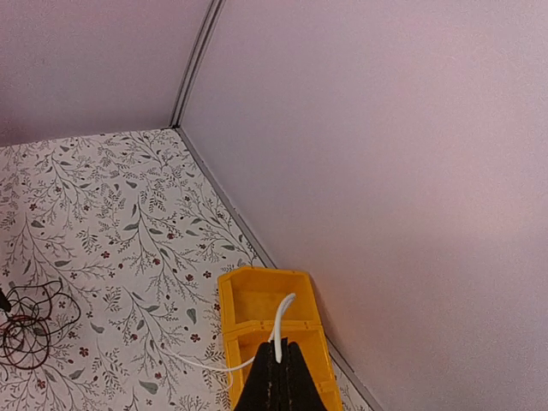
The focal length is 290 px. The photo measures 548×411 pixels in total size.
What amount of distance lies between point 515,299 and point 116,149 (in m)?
0.923

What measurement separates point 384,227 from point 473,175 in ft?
0.577

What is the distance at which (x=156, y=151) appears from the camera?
30.27 inches

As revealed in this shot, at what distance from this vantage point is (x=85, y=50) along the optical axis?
562 millimetres

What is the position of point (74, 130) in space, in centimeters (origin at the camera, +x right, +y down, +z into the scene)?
(-59.4, -21.5, 70.3)

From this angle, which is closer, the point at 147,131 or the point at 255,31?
the point at 255,31

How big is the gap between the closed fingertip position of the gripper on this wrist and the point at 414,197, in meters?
0.403

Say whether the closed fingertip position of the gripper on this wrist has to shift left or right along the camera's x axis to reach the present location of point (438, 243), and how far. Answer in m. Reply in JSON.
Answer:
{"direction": "right", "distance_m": 0.255}

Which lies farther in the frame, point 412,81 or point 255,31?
point 255,31

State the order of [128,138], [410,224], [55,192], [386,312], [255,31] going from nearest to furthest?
[410,224] → [386,312] → [55,192] → [255,31] → [128,138]

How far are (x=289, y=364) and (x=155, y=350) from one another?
452 mm

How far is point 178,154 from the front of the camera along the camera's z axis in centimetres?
80.0

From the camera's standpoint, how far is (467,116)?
1.125ft

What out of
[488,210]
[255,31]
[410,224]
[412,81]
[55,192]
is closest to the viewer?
[488,210]

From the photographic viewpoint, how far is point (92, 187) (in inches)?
23.08

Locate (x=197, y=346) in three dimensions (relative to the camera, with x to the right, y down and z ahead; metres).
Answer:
(-0.138, 0.253, 0.463)

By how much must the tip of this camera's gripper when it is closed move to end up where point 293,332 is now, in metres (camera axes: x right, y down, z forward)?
(0.031, 0.180, 0.397)

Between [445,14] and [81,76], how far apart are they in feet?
2.695

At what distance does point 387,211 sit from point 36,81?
33.95 inches

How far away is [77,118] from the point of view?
68.5cm

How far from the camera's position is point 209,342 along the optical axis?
479 millimetres

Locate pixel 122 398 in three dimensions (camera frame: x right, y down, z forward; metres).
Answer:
(-0.238, 0.303, 0.340)

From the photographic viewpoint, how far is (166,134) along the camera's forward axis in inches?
33.06

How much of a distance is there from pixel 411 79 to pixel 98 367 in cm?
67.1

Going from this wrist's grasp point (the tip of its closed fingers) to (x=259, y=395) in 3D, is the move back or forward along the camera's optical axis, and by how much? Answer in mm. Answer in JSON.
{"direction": "back", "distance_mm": 31}

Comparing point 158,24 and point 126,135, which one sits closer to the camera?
point 158,24

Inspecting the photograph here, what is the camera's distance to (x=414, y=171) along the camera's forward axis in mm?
419
